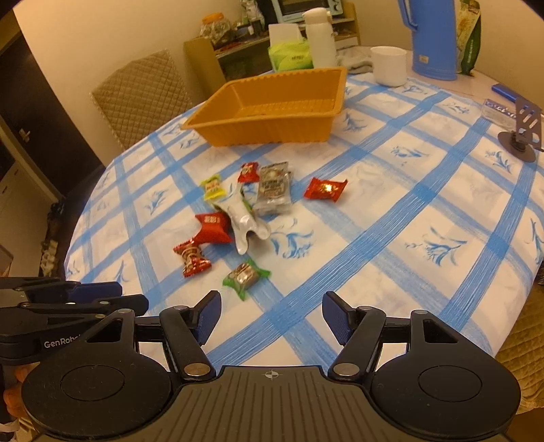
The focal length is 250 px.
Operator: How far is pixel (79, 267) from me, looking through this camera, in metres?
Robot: around 0.365 metres
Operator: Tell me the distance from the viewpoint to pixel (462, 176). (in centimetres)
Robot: around 26.9 centimetres
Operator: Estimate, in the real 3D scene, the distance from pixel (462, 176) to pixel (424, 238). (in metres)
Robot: around 0.131 metres
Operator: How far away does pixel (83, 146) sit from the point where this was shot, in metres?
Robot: around 2.153 metres
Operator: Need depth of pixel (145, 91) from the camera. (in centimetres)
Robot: around 97.2 centimetres
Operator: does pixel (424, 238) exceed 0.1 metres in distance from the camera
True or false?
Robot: true
